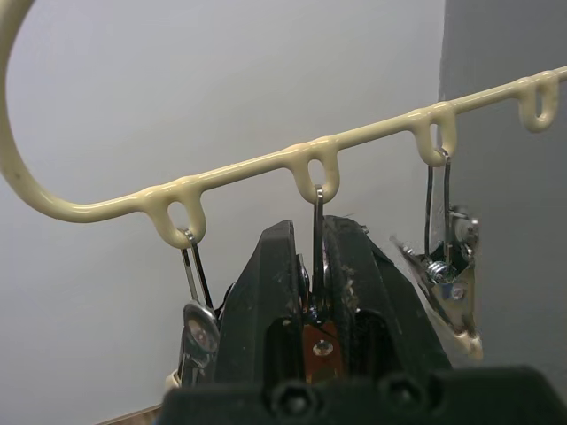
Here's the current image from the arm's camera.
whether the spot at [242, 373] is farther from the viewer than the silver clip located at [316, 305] no
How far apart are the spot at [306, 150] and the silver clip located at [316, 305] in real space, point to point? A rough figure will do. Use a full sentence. The real-world distance between the spot at [306, 150] and the silver clip located at [316, 305] is approximately 5 cm.
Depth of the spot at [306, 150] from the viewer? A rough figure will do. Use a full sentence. From the lens, the spot at [306, 150] is about 12 cm away.
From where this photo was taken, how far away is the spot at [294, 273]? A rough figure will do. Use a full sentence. Seen from the camera, the spot at [294, 273] lies at a depth of 8 cm.
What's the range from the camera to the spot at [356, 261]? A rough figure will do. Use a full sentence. The spot at [356, 261] appears at a camera distance of 8 cm.
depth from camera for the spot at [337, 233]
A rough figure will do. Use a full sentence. Measured from the camera, the spot at [337, 233] is 9 cm away.
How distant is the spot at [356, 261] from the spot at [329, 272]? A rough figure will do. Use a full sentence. The direct distance between the spot at [329, 272] and the spot at [356, 261] works out to 1 cm.
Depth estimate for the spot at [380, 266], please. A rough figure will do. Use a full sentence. The estimated depth of the spot at [380, 266] from the camera is 8 cm.
